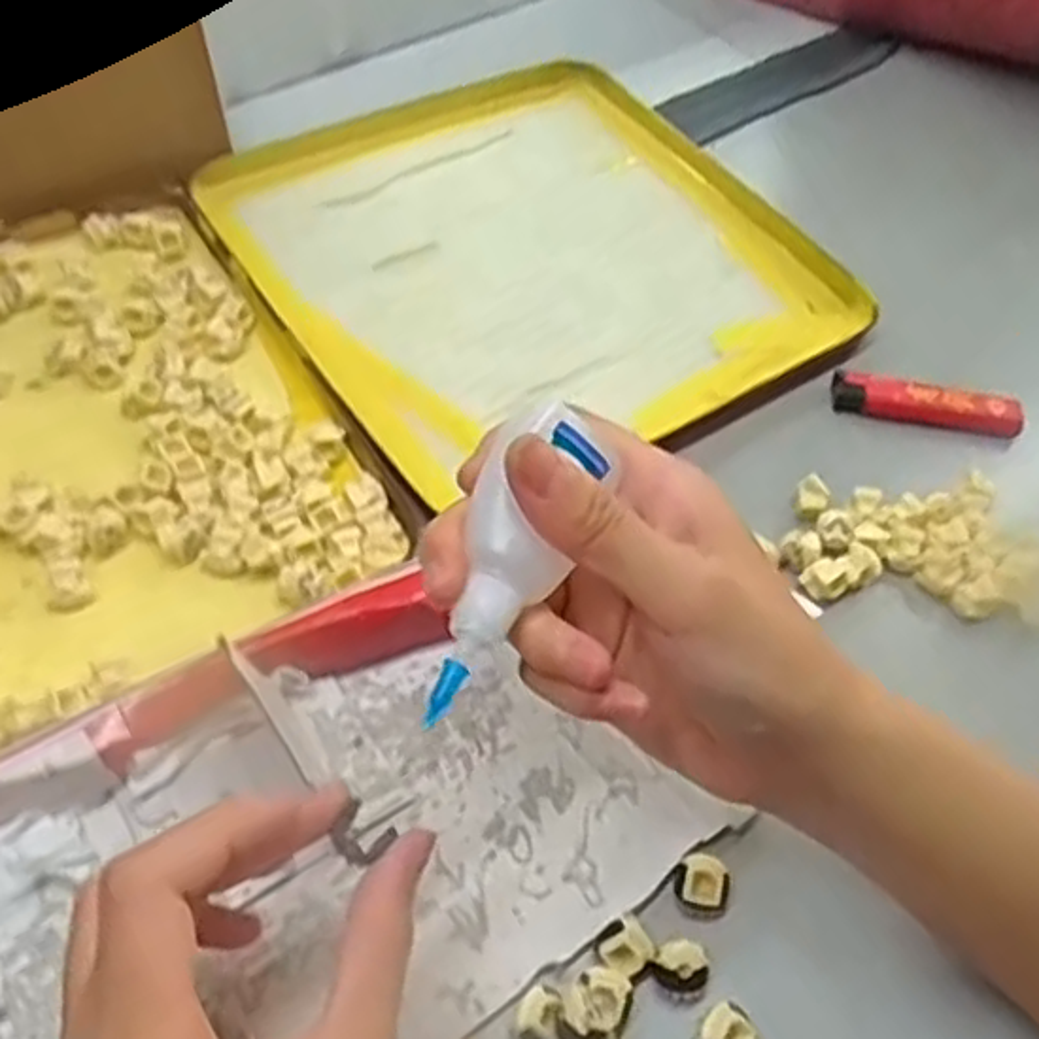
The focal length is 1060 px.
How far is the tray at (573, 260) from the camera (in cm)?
49.5
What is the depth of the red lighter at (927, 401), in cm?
45.7
